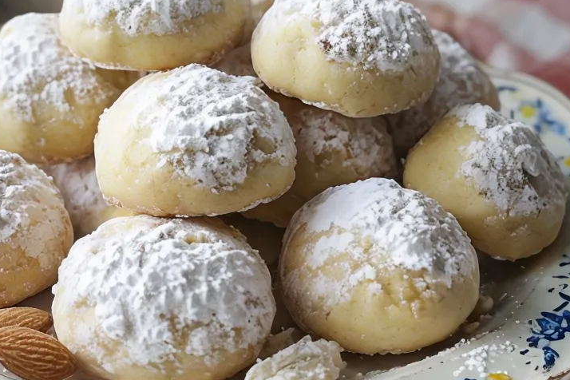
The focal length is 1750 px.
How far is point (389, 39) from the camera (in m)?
0.452
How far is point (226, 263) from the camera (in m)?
0.429
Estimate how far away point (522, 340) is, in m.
0.440
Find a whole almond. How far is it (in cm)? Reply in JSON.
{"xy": [31, 354], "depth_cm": 43.0}
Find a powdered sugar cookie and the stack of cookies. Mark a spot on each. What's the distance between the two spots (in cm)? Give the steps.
Powdered sugar cookie: pixel (164, 304), depth ~ 42.2 cm
Stack of cookies: pixel (230, 140), depth ~ 43.4 cm
Difference across the image ~ 4.3 cm
Depth difference = 43.4 - 42.2 = 1.2 cm
Total distance = sqrt(difference across the image**2 + depth difference**2) = sqrt(4.3**2 + 1.2**2) = 4.5 cm
